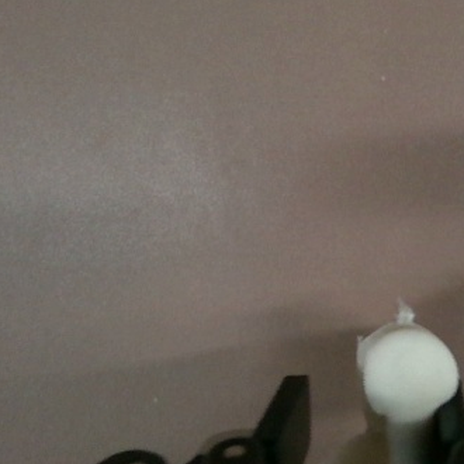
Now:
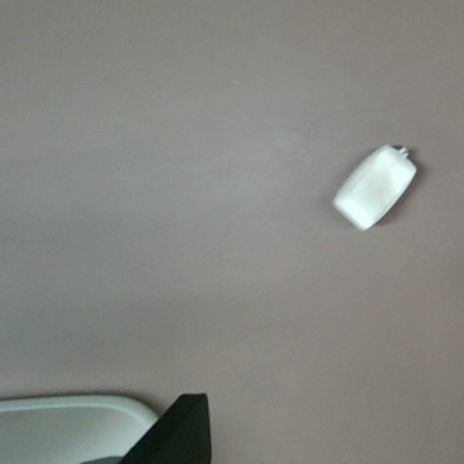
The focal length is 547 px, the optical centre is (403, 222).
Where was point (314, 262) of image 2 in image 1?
out of view
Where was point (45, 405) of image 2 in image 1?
out of view
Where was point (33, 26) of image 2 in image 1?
out of view
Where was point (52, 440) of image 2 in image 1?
out of view
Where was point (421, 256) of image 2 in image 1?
[198, 349]
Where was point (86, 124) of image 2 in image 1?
out of view
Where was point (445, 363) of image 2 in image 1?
out of view
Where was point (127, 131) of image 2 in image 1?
out of view
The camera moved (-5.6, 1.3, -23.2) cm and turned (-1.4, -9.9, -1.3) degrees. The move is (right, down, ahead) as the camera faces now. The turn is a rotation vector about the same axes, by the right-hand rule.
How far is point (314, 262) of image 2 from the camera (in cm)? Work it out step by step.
Match in image 1: out of view, so can't triangulate
Depth by eye: about 45.5 cm
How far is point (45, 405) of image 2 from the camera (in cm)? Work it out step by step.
Match in image 1: out of view, so can't triangulate
Depth by eye: about 47.2 cm
